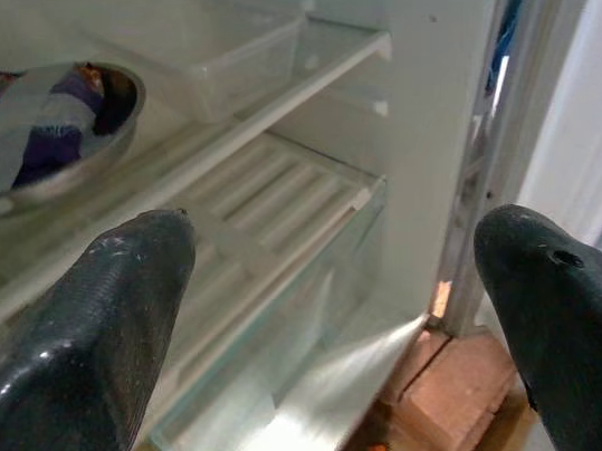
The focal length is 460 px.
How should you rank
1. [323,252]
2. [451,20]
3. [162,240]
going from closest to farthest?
1. [162,240]
2. [451,20]
3. [323,252]

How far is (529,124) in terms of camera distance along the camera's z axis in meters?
0.41

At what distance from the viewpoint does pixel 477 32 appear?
0.38 m

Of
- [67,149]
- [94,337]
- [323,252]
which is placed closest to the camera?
[94,337]

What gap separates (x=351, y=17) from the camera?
434 mm

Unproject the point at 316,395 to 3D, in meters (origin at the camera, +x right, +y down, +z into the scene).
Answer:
(0.021, 0.224, 0.601)

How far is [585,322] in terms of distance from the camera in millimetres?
66

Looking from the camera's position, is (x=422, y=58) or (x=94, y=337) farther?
(x=422, y=58)

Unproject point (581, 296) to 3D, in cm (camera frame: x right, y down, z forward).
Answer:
(4.2, 1.1, 6.8)

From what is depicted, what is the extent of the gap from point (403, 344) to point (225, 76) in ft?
1.60

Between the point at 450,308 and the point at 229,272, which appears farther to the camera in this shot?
the point at 450,308

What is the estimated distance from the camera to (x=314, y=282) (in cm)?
50.9

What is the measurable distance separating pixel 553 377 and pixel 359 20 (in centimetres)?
42.3

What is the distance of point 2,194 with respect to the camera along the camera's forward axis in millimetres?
258

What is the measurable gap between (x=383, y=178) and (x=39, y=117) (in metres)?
0.37

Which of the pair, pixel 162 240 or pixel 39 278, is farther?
pixel 39 278

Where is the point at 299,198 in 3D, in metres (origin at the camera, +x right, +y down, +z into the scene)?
(-0.001, -0.031, 0.513)

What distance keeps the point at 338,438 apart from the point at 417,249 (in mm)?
256

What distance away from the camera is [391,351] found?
0.65m

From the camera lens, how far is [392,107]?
476mm

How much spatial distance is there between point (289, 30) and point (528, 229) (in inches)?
11.32

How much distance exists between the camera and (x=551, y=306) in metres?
0.07

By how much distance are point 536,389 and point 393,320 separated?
0.62m
